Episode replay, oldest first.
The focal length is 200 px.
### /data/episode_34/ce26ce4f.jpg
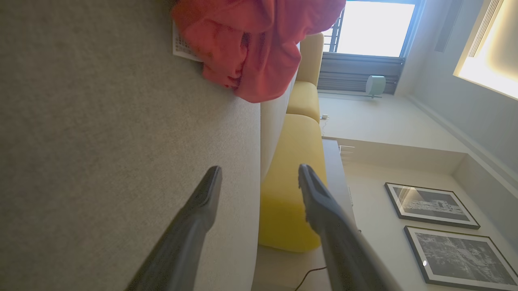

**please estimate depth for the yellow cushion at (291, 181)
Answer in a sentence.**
Looking through the camera, the yellow cushion at (291, 181) is about 1010 mm away.

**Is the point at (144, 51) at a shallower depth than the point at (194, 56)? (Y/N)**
Y

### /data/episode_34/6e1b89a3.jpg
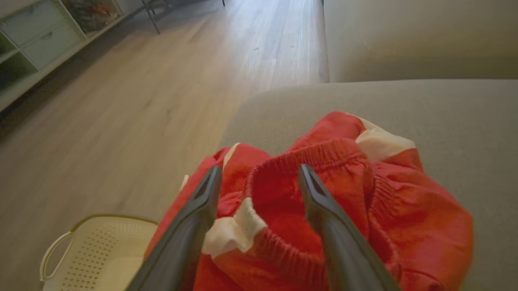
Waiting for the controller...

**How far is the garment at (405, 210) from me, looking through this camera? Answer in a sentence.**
The distance from the camera to the garment at (405, 210) comes out to 122 mm.

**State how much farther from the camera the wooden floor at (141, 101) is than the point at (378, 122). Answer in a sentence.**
The additional distance from the camera to the wooden floor at (141, 101), beyond the point at (378, 122), is 858 mm.

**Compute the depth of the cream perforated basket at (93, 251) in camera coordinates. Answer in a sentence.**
In this image, the depth of the cream perforated basket at (93, 251) is roughly 537 mm.

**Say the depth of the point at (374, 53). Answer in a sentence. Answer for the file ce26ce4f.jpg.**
The image puts the point at (374, 53) at a depth of 3469 mm.

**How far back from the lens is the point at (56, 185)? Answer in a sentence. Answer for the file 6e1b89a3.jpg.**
The distance from the camera to the point at (56, 185) comes out to 831 mm.

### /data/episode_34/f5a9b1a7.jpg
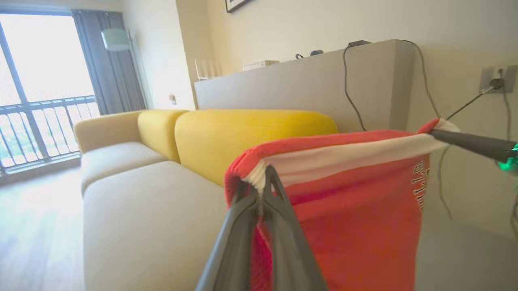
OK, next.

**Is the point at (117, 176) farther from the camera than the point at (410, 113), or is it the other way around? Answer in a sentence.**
As for the point at (117, 176) and the point at (410, 113), the farther away is the point at (117, 176).

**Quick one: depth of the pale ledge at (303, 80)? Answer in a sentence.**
The pale ledge at (303, 80) has a depth from the camera of 894 mm.

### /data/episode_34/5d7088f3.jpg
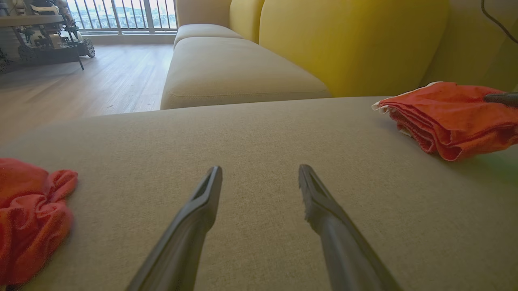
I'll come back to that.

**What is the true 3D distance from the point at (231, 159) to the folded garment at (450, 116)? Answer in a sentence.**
The actual distance between the point at (231, 159) and the folded garment at (450, 116) is close to 311 mm.

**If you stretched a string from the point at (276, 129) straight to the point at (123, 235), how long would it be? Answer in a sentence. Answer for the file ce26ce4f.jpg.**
distance from the point at (276, 129) to the point at (123, 235) is roughly 974 mm

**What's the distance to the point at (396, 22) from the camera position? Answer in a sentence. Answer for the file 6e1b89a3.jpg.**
The distance from the camera to the point at (396, 22) comes out to 471 mm.

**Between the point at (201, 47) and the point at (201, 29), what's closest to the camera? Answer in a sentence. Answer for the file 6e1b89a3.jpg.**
Comparing the point at (201, 47) and the point at (201, 29), the smaller distance from the camera belongs to the point at (201, 47).

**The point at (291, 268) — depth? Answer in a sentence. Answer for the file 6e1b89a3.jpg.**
Along the camera's viewing axis, the point at (291, 268) is 86 mm out.

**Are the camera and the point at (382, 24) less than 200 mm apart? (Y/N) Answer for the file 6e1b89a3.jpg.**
N

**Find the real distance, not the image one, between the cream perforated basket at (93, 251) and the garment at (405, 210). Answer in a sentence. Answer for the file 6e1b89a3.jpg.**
Going straight from the cream perforated basket at (93, 251) to the garment at (405, 210) covers 735 mm.

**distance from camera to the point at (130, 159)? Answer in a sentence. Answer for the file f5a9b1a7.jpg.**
In camera coordinates, the point at (130, 159) has a depth of 1532 mm.

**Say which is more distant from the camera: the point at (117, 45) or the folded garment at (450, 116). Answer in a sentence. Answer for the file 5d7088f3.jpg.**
Ranking the point at (117, 45) and the folded garment at (450, 116) by depth, the farther comes out as the point at (117, 45).

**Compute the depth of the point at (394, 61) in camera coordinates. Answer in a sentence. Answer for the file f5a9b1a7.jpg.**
Seen from the camera, the point at (394, 61) lies at a depth of 626 mm.

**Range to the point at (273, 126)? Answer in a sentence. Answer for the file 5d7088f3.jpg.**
The point at (273, 126) sits 325 mm from the camera.

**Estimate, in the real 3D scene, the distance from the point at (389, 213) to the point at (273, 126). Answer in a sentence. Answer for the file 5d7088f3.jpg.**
Measured in 3D, the distance from the point at (389, 213) to the point at (273, 126) is 197 mm.

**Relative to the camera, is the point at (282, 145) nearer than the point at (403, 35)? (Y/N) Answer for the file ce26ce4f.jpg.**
Y

